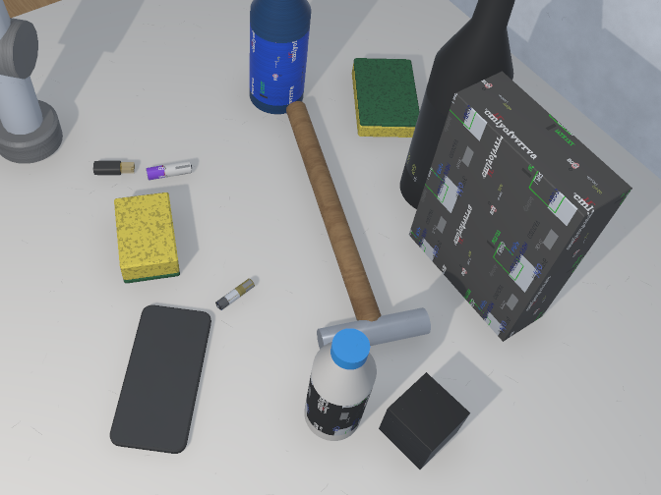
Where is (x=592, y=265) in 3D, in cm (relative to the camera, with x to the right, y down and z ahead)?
(28.6, 2.0, 82.6)

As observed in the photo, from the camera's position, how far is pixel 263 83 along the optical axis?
2.858 ft

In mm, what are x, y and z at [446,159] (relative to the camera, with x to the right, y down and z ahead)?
(108, -83, 701)

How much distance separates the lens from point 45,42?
0.94m

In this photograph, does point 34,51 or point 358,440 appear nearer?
point 358,440

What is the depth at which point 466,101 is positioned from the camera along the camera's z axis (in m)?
0.64

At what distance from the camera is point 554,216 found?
611 millimetres

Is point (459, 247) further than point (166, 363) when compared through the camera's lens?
Yes

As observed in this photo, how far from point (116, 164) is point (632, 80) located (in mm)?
670

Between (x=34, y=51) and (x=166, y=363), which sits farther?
(x=34, y=51)

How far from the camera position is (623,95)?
3.326 feet

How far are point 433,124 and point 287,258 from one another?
206mm

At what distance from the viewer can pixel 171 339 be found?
716 millimetres

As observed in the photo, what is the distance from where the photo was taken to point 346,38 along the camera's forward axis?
39.26 inches

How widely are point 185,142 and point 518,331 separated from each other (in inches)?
17.04

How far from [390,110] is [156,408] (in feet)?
1.47

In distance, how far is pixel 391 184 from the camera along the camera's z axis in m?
0.86

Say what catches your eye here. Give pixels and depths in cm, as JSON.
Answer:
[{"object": "phone", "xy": [161, 380], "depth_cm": 69.1}, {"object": "sponge", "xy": [385, 97], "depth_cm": 90.5}, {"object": "bottle", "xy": [339, 385], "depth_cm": 59.5}, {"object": "box", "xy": [511, 203], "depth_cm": 64.9}]
